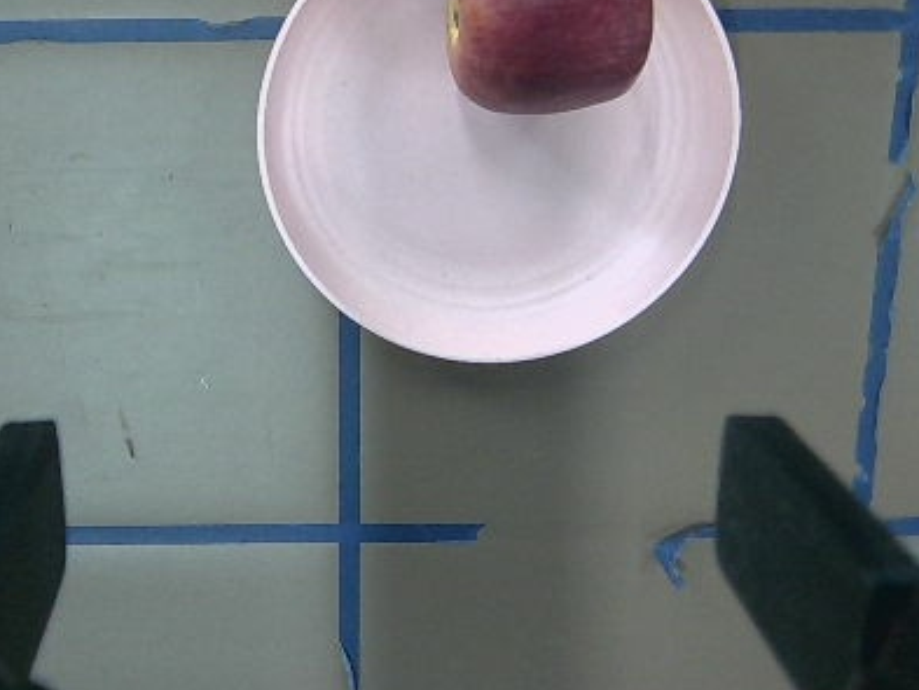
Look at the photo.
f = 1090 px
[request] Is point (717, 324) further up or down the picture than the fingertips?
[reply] In the picture, point (717, 324) appears further up.
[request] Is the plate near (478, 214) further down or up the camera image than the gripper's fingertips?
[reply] The plate near (478, 214) is further up in the camera image.
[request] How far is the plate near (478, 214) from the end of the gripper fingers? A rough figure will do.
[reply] 13 inches from the fingertips.
